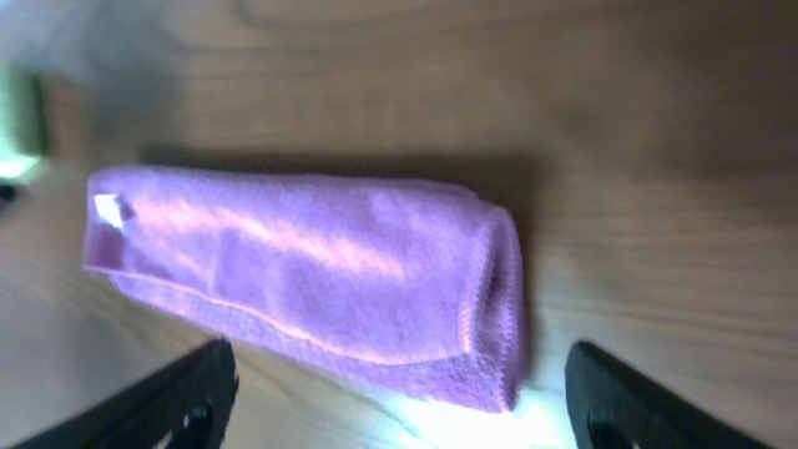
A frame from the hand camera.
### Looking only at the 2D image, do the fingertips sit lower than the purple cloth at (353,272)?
yes

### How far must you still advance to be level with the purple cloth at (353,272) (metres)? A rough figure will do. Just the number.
0.08

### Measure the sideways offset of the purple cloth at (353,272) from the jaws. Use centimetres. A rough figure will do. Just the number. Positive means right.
-2

